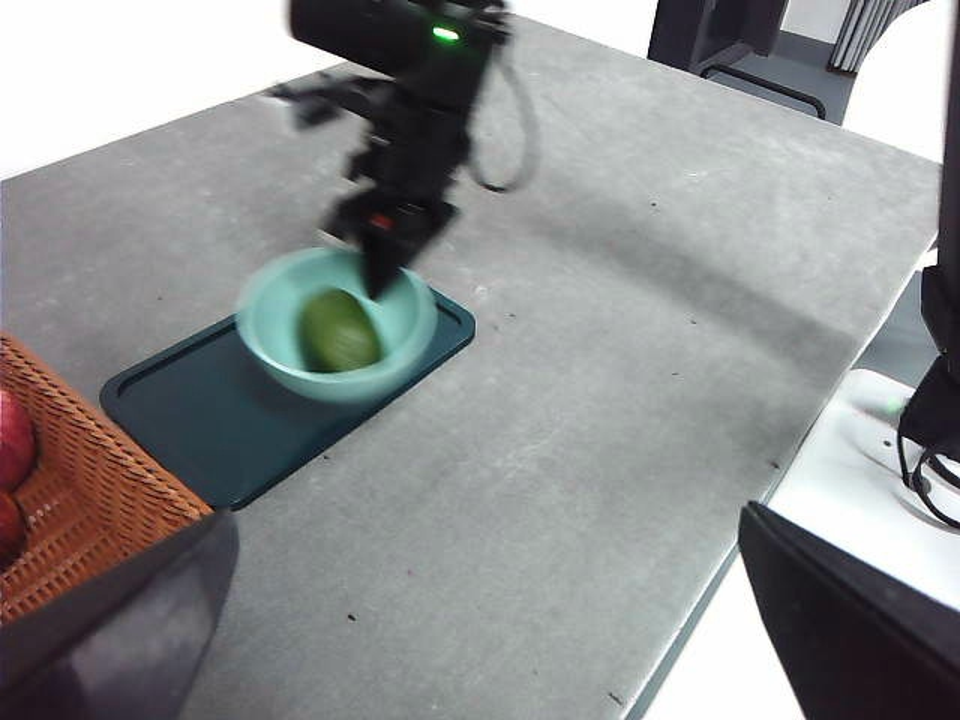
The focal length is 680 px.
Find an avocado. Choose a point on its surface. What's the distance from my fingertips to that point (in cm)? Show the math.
Where the fingertips would meet: pixel (497, 524), depth ≈ 12.3 cm
Avocado: pixel (341, 332), depth ≈ 51.9 cm
Forward = object depth − fingertip depth = 51.9 − 12.3 = 39.6 cm
Right of the fingertips ≈ -11.6 cm
Down from the fingertips ≈ -5.1 cm
Straight-line distance = √(forward² + right² + down²) = √(39.6² + (-11.6)² + (-5.1)²) = 41.6 cm
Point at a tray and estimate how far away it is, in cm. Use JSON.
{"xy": [227, 422], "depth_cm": 50.9}
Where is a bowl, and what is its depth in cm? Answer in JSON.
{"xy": [393, 350], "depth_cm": 53.4}
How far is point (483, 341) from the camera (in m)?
0.594
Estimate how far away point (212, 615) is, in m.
0.112
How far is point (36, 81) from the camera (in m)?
0.713
